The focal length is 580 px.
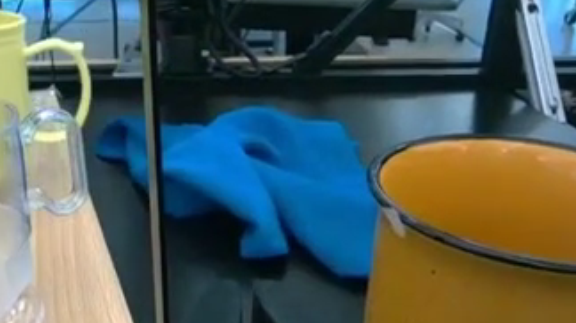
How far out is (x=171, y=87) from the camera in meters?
0.69

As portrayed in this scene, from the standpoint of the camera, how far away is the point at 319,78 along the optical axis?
717mm

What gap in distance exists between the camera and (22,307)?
0.717 ft

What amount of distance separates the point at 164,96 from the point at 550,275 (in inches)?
21.07

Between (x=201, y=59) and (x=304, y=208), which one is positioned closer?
(x=304, y=208)

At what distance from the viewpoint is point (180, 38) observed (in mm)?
679

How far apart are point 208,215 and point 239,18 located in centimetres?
66.2

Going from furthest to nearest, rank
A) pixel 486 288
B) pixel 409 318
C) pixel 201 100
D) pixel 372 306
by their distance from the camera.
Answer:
pixel 201 100, pixel 372 306, pixel 409 318, pixel 486 288

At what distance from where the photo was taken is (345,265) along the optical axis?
1.115ft

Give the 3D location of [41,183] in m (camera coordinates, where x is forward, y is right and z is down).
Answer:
(0.304, -0.137, 0.012)

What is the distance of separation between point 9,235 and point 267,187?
208mm

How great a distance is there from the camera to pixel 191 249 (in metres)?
0.36

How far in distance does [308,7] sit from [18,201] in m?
0.82

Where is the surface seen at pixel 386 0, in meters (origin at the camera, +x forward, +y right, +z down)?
(0.697, 0.108, -0.181)

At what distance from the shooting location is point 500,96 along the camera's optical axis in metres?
0.68

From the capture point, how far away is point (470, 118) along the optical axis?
61.1cm

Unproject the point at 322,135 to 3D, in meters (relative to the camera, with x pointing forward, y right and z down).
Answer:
(0.493, 0.026, -0.021)

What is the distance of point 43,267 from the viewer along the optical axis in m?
0.26

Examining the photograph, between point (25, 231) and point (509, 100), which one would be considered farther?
point (509, 100)

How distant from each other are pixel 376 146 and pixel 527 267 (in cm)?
35.1

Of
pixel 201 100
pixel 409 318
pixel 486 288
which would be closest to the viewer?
pixel 486 288

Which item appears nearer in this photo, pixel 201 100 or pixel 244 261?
pixel 244 261

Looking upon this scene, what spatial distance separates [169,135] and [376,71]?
350 mm
